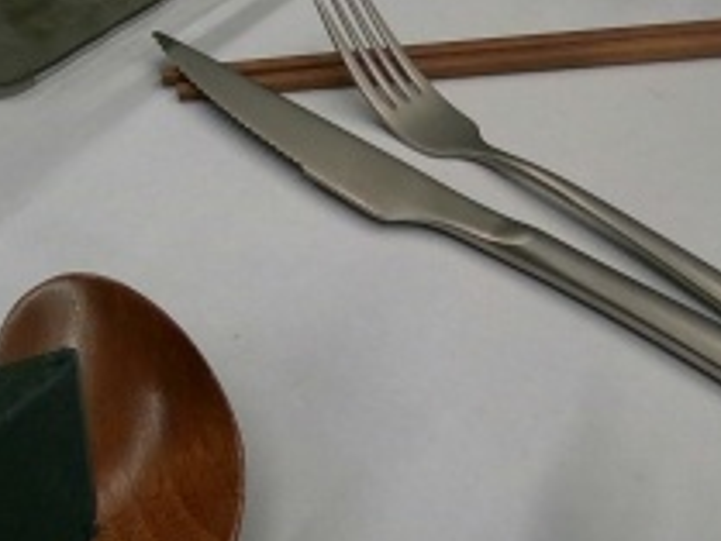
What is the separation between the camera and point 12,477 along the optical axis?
6.9 cm

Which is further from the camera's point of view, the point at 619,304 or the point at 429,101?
the point at 429,101

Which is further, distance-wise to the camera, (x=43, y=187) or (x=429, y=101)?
(x=429, y=101)

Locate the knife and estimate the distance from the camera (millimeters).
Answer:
(484, 225), 190 millimeters

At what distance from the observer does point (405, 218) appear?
19.0 centimetres

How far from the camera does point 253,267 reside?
0.589ft

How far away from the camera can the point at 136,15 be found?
0.25m

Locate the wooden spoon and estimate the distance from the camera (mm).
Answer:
(146, 446), 136 mm

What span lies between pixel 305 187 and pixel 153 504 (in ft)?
0.32

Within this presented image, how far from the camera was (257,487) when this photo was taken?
0.14m

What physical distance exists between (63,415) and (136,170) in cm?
13.2

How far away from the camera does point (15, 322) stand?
141mm

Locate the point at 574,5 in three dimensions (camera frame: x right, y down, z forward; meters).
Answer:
(0.080, -0.098, 0.283)

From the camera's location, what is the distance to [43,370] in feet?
0.25

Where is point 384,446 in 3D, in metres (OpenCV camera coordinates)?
(0.005, 0.036, 0.149)

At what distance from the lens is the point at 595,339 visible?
172 millimetres

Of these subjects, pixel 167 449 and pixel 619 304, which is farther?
pixel 619 304

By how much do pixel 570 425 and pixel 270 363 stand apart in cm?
6.5

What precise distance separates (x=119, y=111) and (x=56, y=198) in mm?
37
